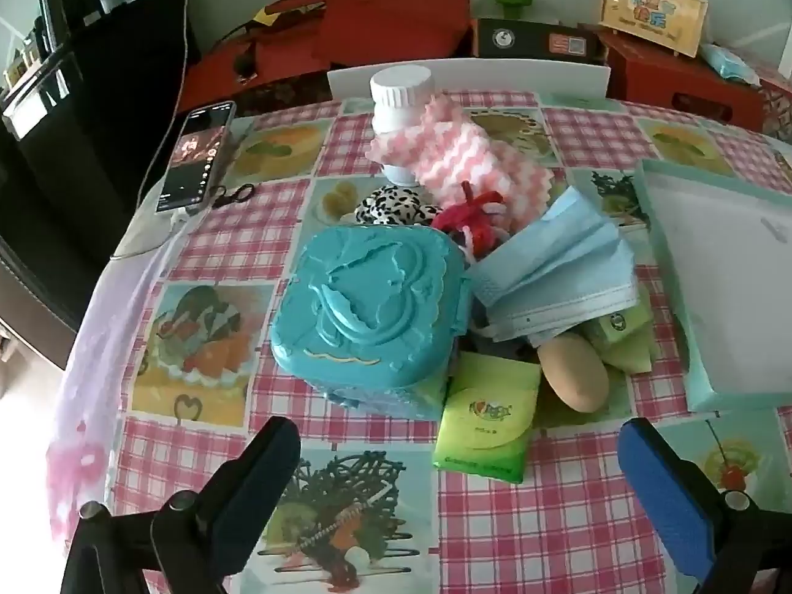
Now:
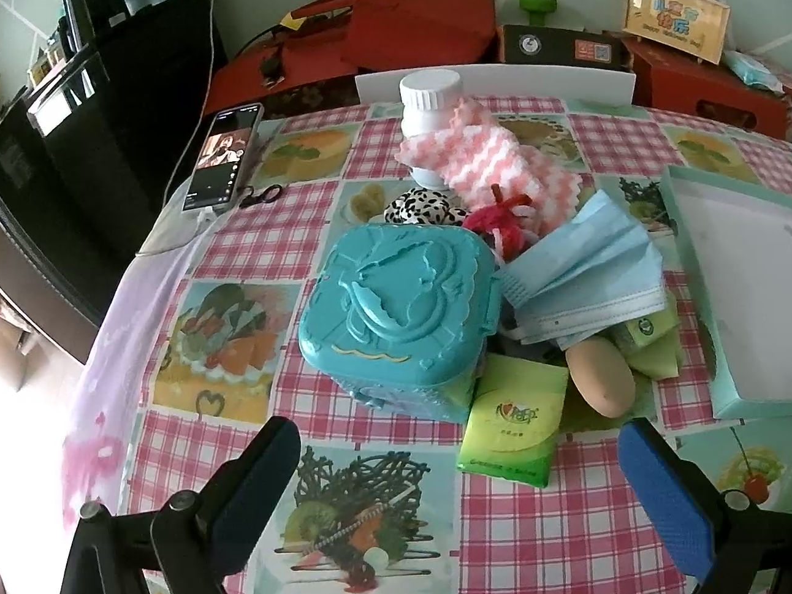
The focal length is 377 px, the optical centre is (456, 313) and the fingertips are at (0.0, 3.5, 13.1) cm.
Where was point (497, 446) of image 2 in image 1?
[472, 443]
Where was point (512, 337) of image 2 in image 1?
[484, 335]
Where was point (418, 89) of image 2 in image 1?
[389, 86]
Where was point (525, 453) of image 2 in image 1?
[499, 450]
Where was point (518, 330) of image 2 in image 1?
[490, 328]
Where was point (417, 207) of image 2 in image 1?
[388, 205]
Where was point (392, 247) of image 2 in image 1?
[361, 248]
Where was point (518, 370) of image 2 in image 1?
[491, 368]
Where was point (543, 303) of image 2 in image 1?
[514, 301]
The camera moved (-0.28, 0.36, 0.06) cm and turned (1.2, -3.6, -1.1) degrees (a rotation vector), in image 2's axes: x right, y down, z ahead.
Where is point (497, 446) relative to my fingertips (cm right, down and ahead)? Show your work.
In image 1: (472, 443)
Lens distortion: small
Corrected for the turn = (472, 443) rotated by (-1.2, 3.6, 1.1) degrees = (493, 453)
Parallax in y = 453 - 446 = 7 px, too small to triangulate
Depth by eye: about 17.9 cm
Right of the camera: about 2.1 cm
Down from the camera: about 6.6 cm
From the fingertips = (right, down, depth) - fingertips = (2.1, 6.6, 17.9) - (0.0, 3.5, 13.1) = (2.1, 3.1, 4.8) cm
Between the fingers? no
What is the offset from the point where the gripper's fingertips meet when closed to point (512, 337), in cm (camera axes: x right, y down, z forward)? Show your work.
In image 1: (484, 335)
Lens distortion: small
Corrected for the turn = (484, 335) rotated by (-1.2, 3.6, 1.1) degrees = (508, 344)
Parallax in y = 344 - 337 = 7 px, too small to triangulate
Depth by eye: about 21.1 cm
Right of the camera = (x - centre x) * depth / focal length = (512 - 456) * 21.1 / 377 = 3.1 cm
Down from the camera = (y - centre y) * depth / focal length = (337 - 313) * 21.1 / 377 = 1.3 cm
From the fingertips = (right, down, depth) - fingertips = (3.1, 1.3, 21.1) - (0.0, 3.5, 13.1) = (3.1, -2.2, 8.0) cm
Between the fingers? no
